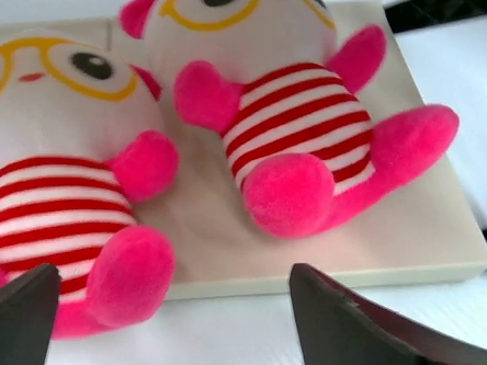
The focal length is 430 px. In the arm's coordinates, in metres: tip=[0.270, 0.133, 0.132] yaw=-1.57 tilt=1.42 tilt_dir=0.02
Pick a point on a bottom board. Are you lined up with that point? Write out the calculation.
Bottom board: at (420, 237)
Going straight down, the gripper lands at: (193, 354)
Offset right in the image ~ 0.136 m
Offset up in the image ~ 0.061 m
Image right, in the arm's axes = (cos(yaw), sin(yaw)) = (cos(-1.57), sin(-1.57)) = (0.001, -1.000)
Image up, in the arm's axes = (-sin(yaw), cos(yaw)) = (1.000, 0.001)
Move = offset right * image right + offset up * image up = 0.136 * (0.001, -1.000) + 0.061 * (1.000, 0.001) = (0.061, -0.136) m
Target = tip + move = (0.270, 0.133) + (0.061, -0.136) = (0.331, -0.003) m
Distance to move = sqrt(0.061**2 + (-0.136)**2) = 0.149 m
Lined up (within 0.02 m)? 0.149 >= 0.02, so no
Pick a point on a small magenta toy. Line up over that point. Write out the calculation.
Small magenta toy: at (52, 141)
Going straight down, the gripper lands at: (193, 354)
Offset right in the image ~ -0.064 m
Offset up in the image ~ 0.081 m
Image right, in the arm's axes = (cos(yaw), sin(yaw)) = (cos(-1.57), sin(-1.57)) = (0.001, -1.000)
Image up, in the arm's axes = (-sin(yaw), cos(yaw)) = (1.000, 0.001)
Move = offset right * image right + offset up * image up = -0.064 * (0.001, -1.000) + 0.081 * (1.000, 0.001) = (0.081, 0.064) m
Target = tip + move = (0.270, 0.133) + (0.081, 0.064) = (0.351, 0.197) m
Distance to move = sqrt(0.081**2 + 0.064**2) = 0.103 m
Lined up before the move (within 0.02 m)? 0.103 >= 0.02, so no
